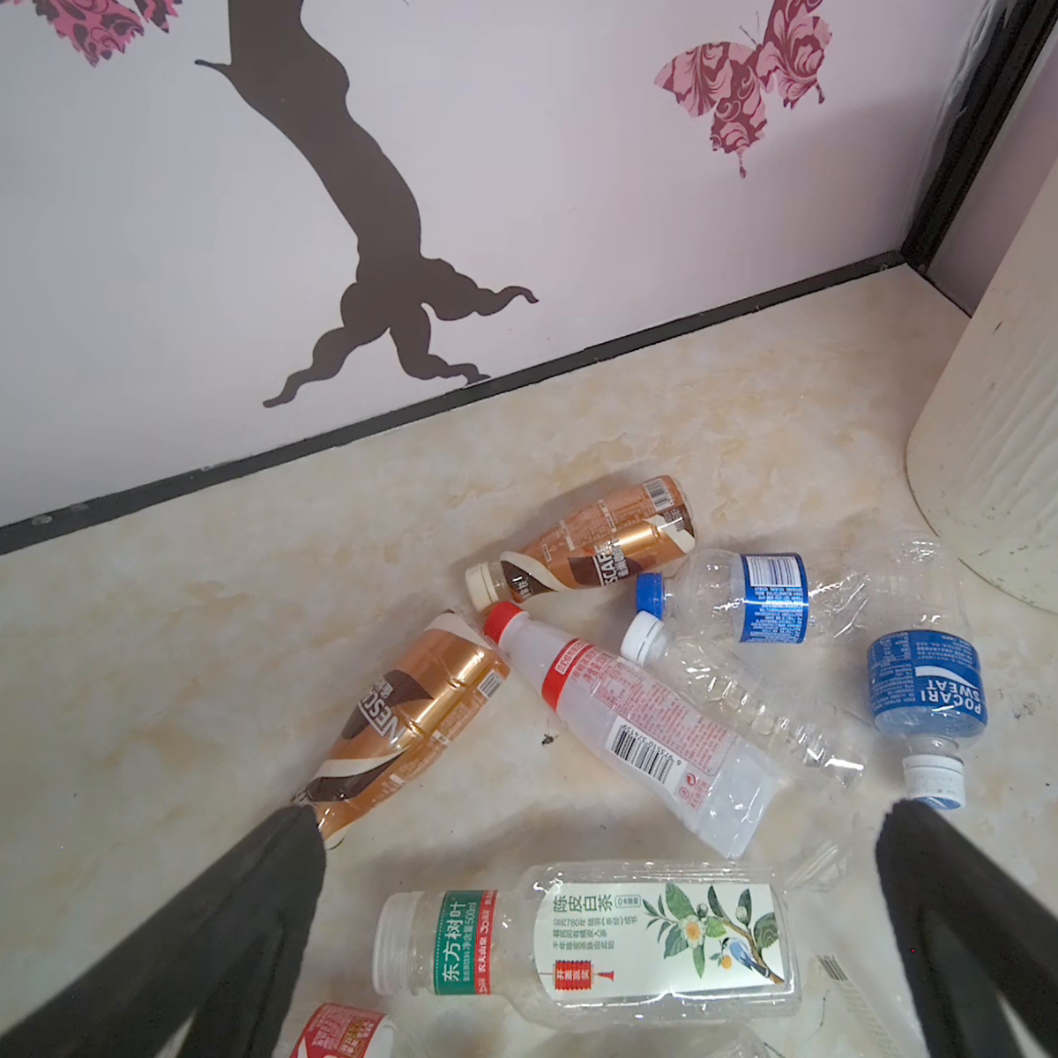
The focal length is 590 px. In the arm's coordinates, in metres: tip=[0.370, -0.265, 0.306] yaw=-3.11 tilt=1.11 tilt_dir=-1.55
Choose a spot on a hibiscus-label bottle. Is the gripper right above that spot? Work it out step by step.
Hibiscus-label bottle: at (612, 942)
Where the gripper would land: (584, 938)
Error right in the image ≈ 0.014 m
Error up in the image ≈ -0.001 m
Image right, in the arm's axes = (cos(yaw), sin(yaw)) = (cos(-3.11), sin(-3.11)) = (-1.000, -0.032)
Image up, in the arm's axes = (-sin(yaw), cos(yaw)) = (0.032, -1.000)
Move = error right × image right + error up × image up = 0.014 × (-1.000, -0.032) + (-0.001) × (0.032, -1.000) = (-0.014, 0.001) m
Goal = tip + move = (0.370, -0.265) + (-0.014, 0.001) = (0.356, -0.264) m
Length of the move = √((-0.014)² + 0.001²) = 0.014 m
Lined up (within 0.02 m)? 0.014 < 0.02, so yes
